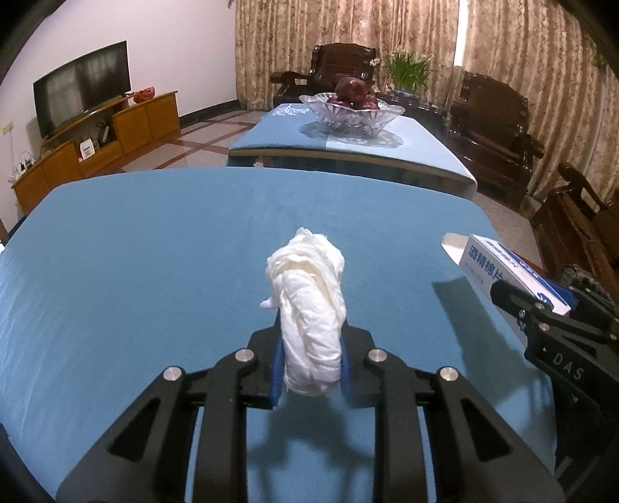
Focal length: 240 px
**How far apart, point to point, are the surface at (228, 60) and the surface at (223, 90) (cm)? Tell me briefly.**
~52.1 centimeters

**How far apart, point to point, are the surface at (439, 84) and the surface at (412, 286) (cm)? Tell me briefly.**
~259.8 centimeters

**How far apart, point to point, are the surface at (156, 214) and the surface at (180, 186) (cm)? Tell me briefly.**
~7.9 centimeters

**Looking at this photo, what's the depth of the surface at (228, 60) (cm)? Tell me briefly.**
Somewhere near 256.1 centimeters.

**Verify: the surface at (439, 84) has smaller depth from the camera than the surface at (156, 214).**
nope

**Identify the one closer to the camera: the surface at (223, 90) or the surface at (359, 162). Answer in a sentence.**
The surface at (359, 162) is nearer.

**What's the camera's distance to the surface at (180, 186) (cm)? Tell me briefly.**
Around 35.1 centimeters.

